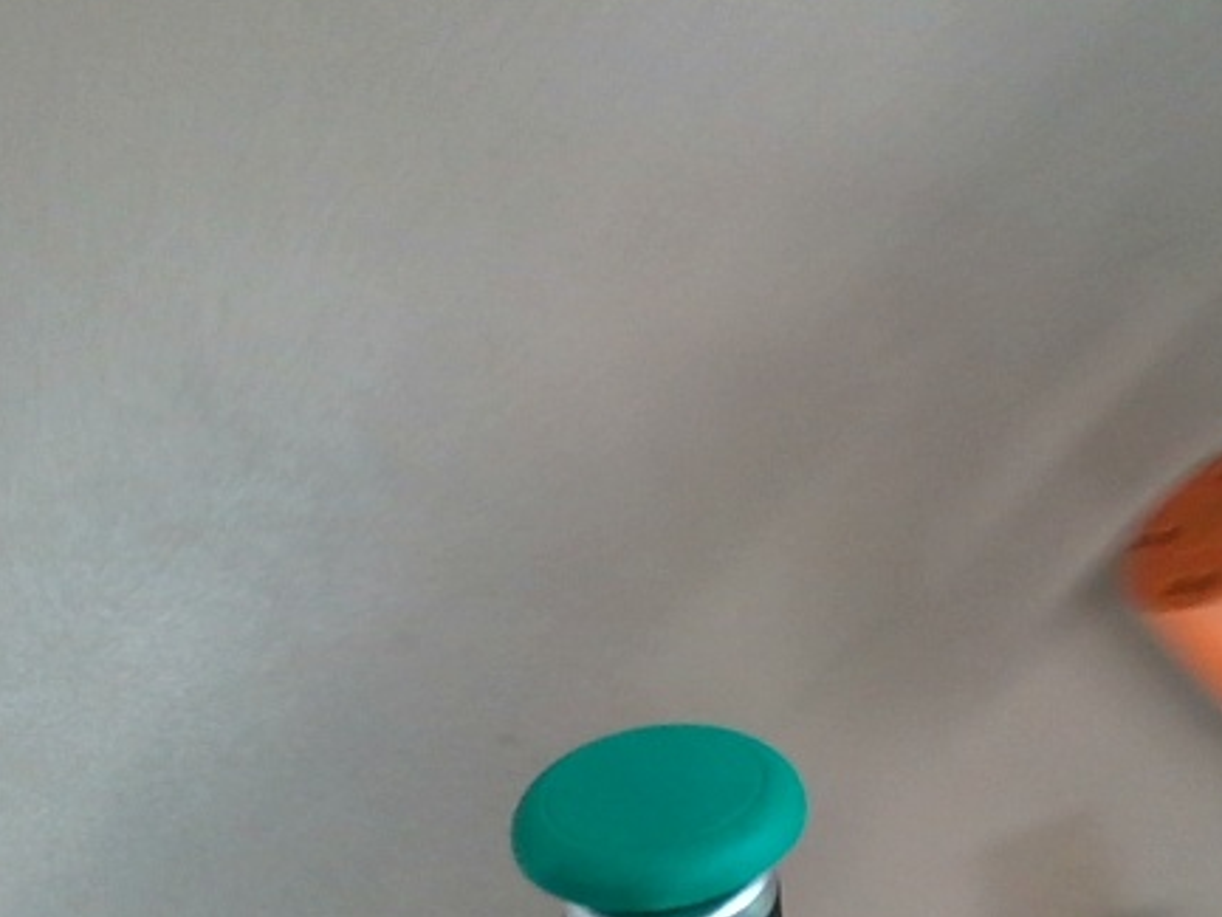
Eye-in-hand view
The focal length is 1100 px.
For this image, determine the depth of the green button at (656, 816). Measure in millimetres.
132 millimetres.
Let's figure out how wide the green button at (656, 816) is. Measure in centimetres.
3.6 centimetres.
